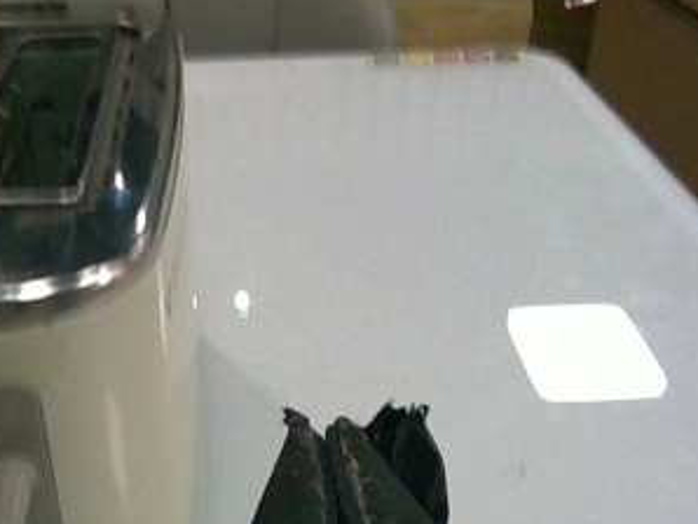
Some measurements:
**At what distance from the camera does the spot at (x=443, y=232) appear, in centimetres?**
Approximately 63.1 cm

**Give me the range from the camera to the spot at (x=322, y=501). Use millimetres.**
Approximately 84 mm

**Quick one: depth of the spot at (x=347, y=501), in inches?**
Approximately 3.3 in

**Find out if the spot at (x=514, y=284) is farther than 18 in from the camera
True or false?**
True

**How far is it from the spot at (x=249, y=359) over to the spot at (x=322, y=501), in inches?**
Approximately 17.0 in

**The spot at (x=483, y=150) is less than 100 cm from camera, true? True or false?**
True

